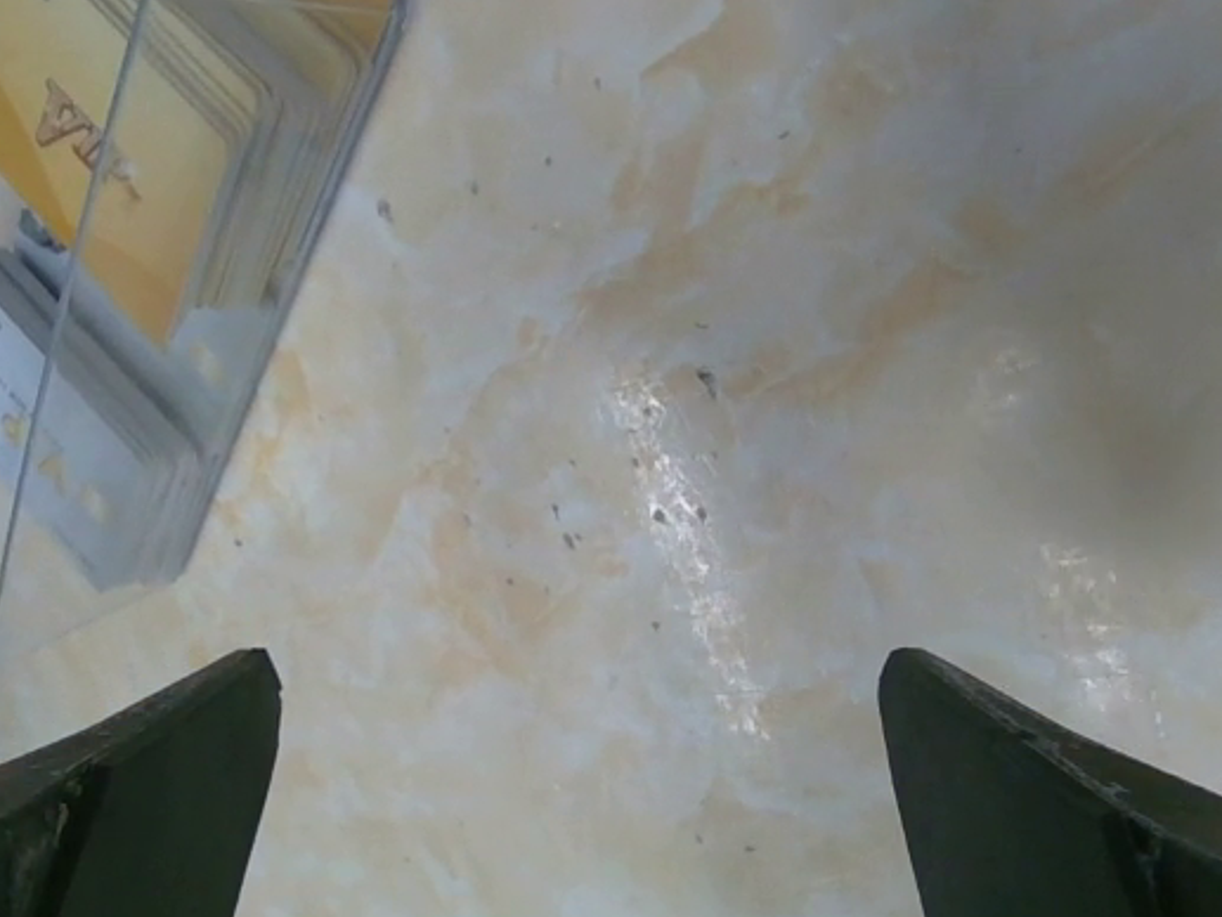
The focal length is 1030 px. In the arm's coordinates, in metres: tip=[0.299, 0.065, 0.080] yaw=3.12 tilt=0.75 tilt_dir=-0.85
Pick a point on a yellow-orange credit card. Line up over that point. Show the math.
Yellow-orange credit card: at (31, 38)
Where the gripper would land: (766, 531)
Error right in the image ~ -0.156 m
Error up in the image ~ 0.094 m
Image right, in the arm's axes = (cos(yaw), sin(yaw)) = (cos(3.12), sin(3.12)) = (-1.000, 0.022)
Image up, in the arm's axes = (-sin(yaw), cos(yaw)) = (-0.022, -1.000)
Move = error right * image right + error up * image up = -0.156 * (-1.000, 0.022) + 0.094 * (-0.022, -1.000) = (0.154, -0.097) m
Goal = tip + move = (0.299, 0.065) + (0.154, -0.097) = (0.453, -0.032) m
Length of the move = sqrt(0.154**2 + (-0.097)**2) = 0.182 m
Lined up before moving (within 0.02 m)? 0.182 >= 0.02, so no
